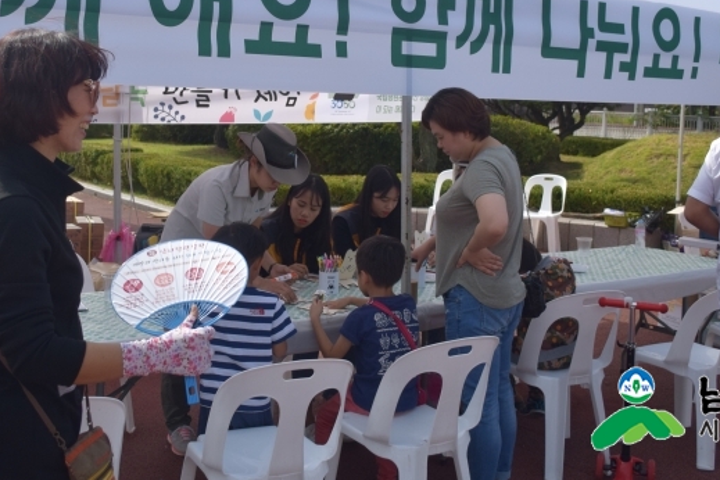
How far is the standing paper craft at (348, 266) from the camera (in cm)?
442.6
